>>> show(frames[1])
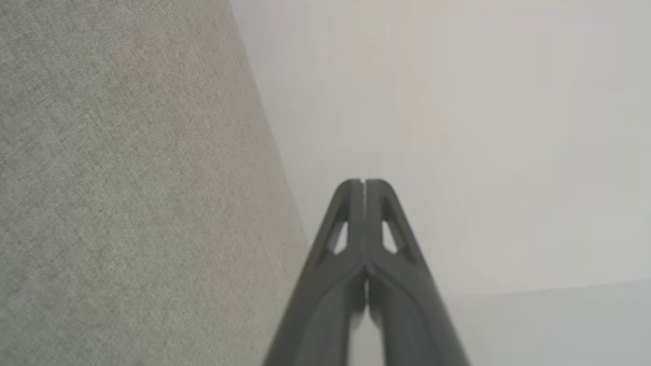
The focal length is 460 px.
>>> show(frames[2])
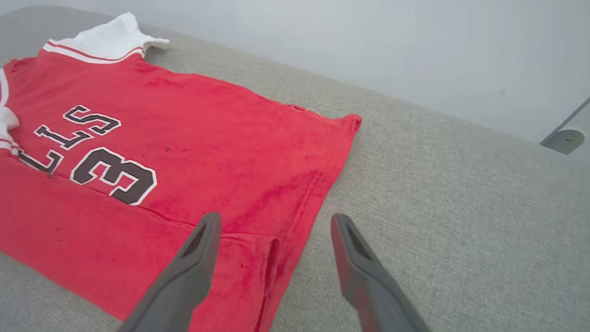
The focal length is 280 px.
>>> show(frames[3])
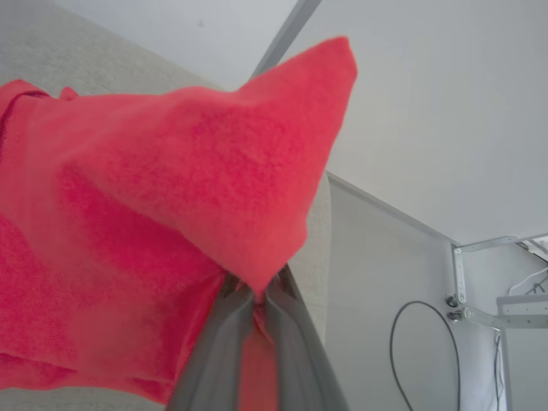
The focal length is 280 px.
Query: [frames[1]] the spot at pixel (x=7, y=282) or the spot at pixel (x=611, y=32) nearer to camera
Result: the spot at pixel (x=7, y=282)
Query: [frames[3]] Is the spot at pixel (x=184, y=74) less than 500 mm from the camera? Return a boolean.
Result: true
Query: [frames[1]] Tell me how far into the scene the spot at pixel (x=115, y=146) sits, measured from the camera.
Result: about 226 mm
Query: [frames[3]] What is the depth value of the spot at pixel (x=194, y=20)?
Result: about 393 mm
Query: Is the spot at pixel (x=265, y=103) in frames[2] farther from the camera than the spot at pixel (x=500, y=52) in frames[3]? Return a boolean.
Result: false
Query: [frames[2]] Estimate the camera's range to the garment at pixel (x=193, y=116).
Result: about 287 mm
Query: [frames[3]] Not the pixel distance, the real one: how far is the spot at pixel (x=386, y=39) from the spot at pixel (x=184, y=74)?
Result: about 341 mm
